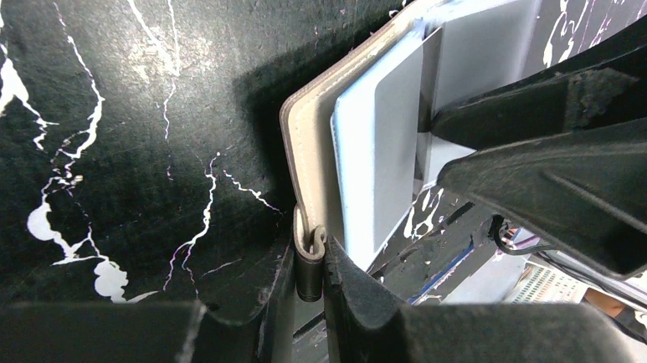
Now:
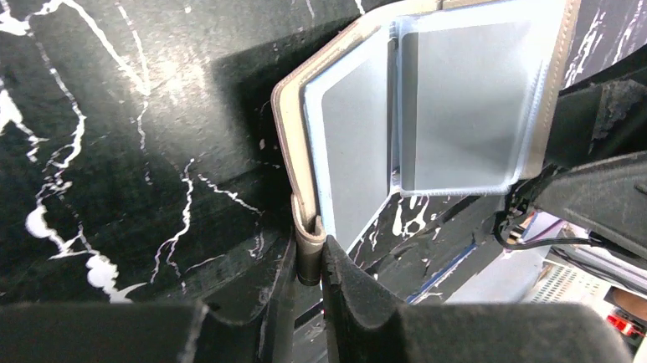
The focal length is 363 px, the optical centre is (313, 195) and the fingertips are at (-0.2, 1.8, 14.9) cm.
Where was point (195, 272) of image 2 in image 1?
[210, 278]
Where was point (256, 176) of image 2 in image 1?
[280, 175]
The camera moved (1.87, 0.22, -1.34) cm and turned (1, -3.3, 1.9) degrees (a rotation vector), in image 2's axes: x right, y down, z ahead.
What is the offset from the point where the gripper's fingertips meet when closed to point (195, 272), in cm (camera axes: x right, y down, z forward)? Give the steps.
Match in image 1: (210, 278)
Lens distortion: small
With the camera's turn undone = (210, 278) rotated by (-1, 3.3, -1.9) degrees = (235, 286)
Disparity in x = 235 - 195 = 40 px
Pixels from centre = 235 - 313 = -78 px
Depth = (focal length × move right - pixels from centre × move ahead) / disparity = (363 × 1.87 - (-78) × (-1.34)) / 40 = (678.81 - 104.52) / 40 = 574.29 / 40 = 14.4 cm
Right of the camera = (x - centre x) × depth / focal length = (195 - 313) × 14.4 / 363 = -4.7 cm
Down from the camera = (y - centre y) × depth / focal length = (272 - 195) × 14.4 / 363 = 3.1 cm
Offset = (right, down, depth) - fingertips = (-4.7, 3.1, 14.4) - (-0.2, 1.8, 14.9) = (-4.5, 1.3, -0.5) cm
Between the fingers? maybe
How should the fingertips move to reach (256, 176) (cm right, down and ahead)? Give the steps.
Match in image 1: (280, 175)
Lens distortion: small
With the camera's turn undone = (280, 175) rotated by (-1, 3.3, -1.9) degrees = (300, 182)
Disparity in x = 300 - 256 = 44 px
Pixels from centre = 300 - 313 = -13 px
Depth = (focal length × move right - pixels from centre × move ahead) / disparity = (363 × 1.87 - (-13) × (-1.34)) / 44 = (678.81 - 17.42) / 44 = 661.39 / 44 = 15.0 cm
Right of the camera = (x - centre x) × depth / focal length = (256 - 313) × 15.0 / 363 = -2.4 cm
Down from the camera = (y - centre y) × depth / focal length = (176 - 195) × 15.0 / 363 = -0.8 cm
Offset = (right, down, depth) - fingertips = (-2.4, -0.8, 15.0) - (-0.2, 1.8, 14.9) = (-2.2, -2.6, 0.1) cm
Between the fingers? no
